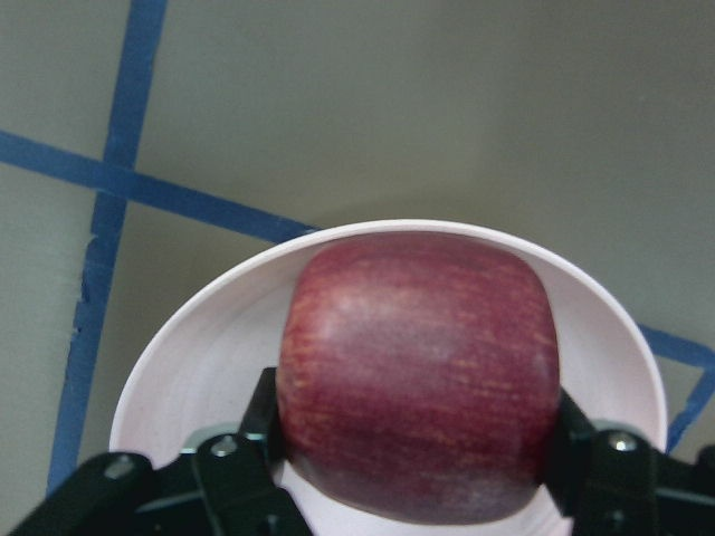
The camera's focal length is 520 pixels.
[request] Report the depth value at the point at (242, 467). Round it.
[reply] Roughly 0.10 m.
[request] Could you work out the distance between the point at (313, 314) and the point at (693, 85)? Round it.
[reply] Roughly 0.15 m.
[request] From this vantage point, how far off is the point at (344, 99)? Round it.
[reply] Roughly 0.17 m.
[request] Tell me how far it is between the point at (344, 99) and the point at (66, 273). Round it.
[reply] Roughly 0.11 m.
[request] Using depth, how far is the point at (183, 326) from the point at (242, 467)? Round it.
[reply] Roughly 0.07 m.
